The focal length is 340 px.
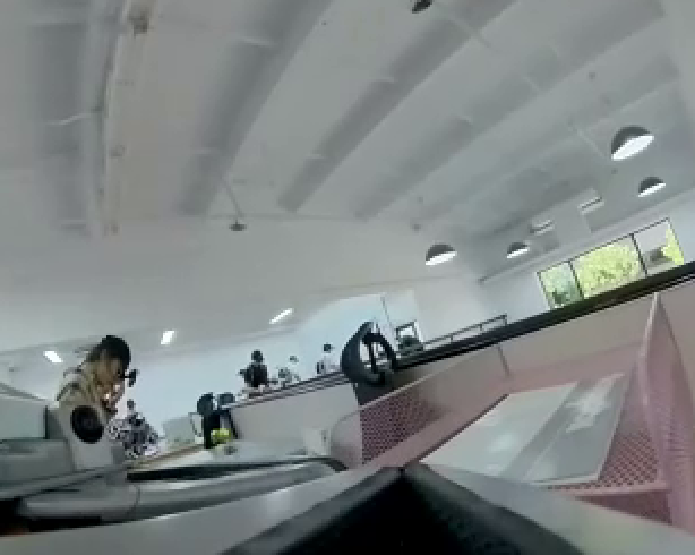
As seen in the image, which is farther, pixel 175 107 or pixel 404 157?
pixel 404 157

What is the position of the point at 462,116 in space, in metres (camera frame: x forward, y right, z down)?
(4.049, 1.438, -2.114)

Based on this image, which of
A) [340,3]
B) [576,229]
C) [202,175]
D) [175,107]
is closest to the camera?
[340,3]

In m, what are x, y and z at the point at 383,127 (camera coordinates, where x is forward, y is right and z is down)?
(4.006, 0.404, -1.834)

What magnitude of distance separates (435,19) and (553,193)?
4081 mm

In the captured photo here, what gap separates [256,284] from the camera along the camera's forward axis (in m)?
5.141

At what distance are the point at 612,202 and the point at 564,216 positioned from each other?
37.20 inches

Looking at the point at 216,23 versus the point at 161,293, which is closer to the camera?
the point at 216,23

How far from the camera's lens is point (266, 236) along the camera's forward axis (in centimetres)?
528.6

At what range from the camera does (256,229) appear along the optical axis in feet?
17.138

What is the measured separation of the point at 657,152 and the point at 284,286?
654.4 cm

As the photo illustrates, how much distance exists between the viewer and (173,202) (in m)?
4.396

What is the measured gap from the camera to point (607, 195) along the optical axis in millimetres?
4988

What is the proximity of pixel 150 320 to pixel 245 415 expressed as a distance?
290.4cm

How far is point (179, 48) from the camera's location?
2384mm

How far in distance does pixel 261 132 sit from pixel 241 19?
4.724 feet

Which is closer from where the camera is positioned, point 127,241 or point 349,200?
point 127,241

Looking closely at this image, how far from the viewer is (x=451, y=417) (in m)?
0.350

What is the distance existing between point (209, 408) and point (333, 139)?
3318 mm

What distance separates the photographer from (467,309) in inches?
233.47

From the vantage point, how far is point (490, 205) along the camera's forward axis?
5.879 m

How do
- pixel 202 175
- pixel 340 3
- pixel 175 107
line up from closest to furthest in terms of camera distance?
pixel 340 3, pixel 175 107, pixel 202 175

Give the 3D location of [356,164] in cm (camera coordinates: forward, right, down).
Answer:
(464.9, 10.1, -156.9)
